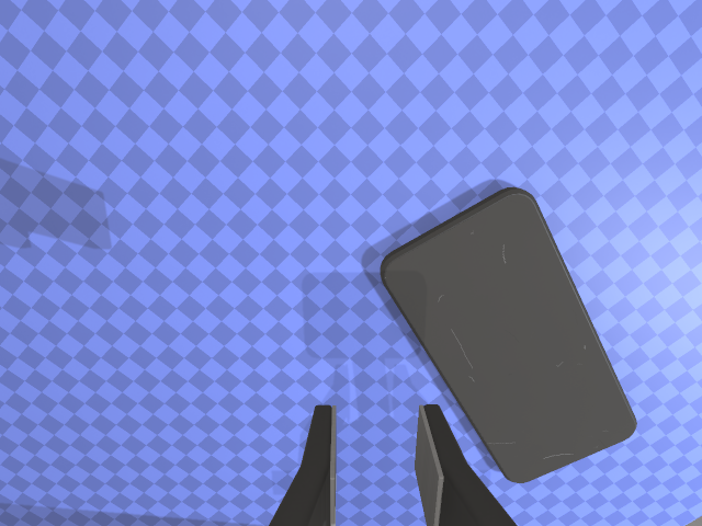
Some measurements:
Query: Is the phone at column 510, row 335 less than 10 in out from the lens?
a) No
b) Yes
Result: b) Yes
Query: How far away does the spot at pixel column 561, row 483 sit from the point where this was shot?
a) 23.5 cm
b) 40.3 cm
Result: a) 23.5 cm
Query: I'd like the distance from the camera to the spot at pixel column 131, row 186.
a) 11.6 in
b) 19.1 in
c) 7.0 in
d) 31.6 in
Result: c) 7.0 in
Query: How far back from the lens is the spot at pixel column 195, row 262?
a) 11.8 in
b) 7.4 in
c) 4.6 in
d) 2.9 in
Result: b) 7.4 in
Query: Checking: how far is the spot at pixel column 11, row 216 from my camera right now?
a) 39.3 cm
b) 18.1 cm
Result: b) 18.1 cm
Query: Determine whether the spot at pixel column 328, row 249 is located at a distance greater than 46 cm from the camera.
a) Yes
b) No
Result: b) No
